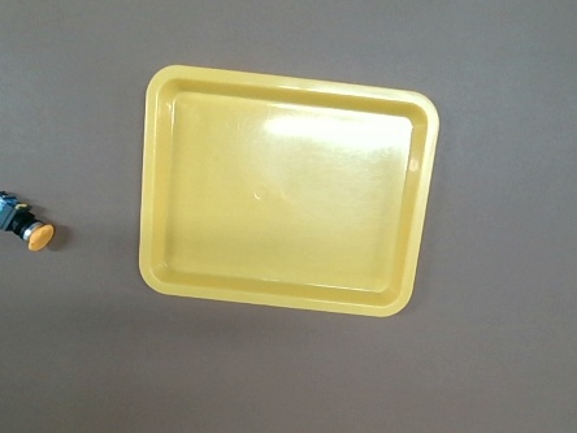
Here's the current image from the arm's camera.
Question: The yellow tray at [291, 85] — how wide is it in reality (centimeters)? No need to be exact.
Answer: 33 cm

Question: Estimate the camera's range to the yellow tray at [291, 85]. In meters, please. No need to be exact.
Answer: 0.57 m

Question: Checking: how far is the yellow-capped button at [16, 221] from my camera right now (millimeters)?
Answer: 598 mm

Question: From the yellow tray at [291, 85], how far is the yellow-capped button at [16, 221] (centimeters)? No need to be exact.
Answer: 36 cm

